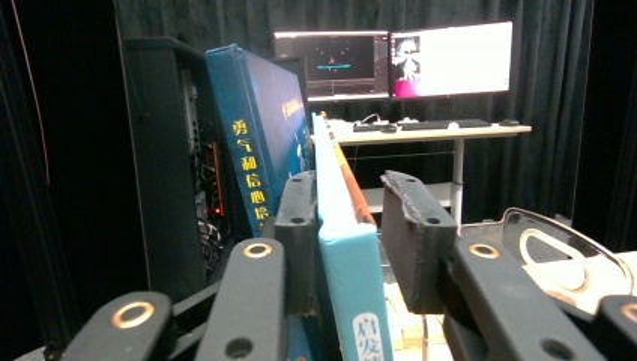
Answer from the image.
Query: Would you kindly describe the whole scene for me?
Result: Dark gripper fingers reach into the view around a thin upright book, with a larger book and an open black computer case to the left. Behind them, two lit monitors stand above a light-topped desk in front of dark curtains. A clear-sided container with a pale looped object near it is on the right.
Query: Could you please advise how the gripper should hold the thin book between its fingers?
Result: It should close gently and evenly on both covers, so the book stays upright without being bent or creased.
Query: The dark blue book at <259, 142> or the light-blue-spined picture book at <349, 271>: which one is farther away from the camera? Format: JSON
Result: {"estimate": "dark blue book"}
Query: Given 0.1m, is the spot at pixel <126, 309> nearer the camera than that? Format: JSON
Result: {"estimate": true}
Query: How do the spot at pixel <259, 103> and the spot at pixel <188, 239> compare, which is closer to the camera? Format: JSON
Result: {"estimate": "spot at pixel <259, 103>"}
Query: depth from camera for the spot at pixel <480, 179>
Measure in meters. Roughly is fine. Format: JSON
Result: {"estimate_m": 2.2}
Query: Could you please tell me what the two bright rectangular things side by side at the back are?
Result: They are computer monitors that are switched on.
